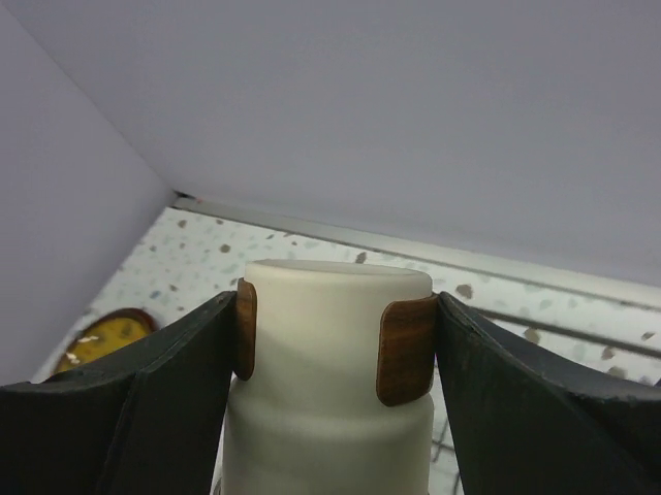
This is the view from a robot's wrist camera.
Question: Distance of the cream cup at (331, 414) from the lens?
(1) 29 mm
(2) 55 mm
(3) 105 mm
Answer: (3) 105 mm

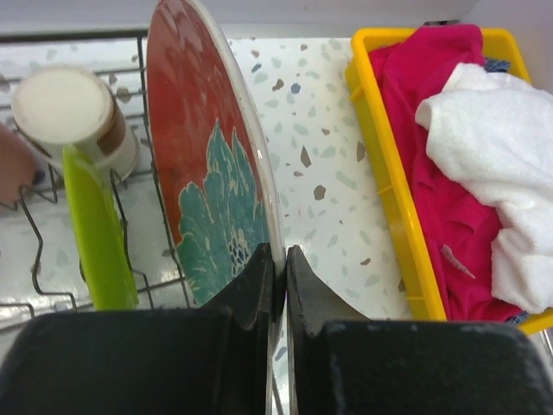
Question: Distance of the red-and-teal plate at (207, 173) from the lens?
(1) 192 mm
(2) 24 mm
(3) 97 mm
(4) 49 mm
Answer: (1) 192 mm

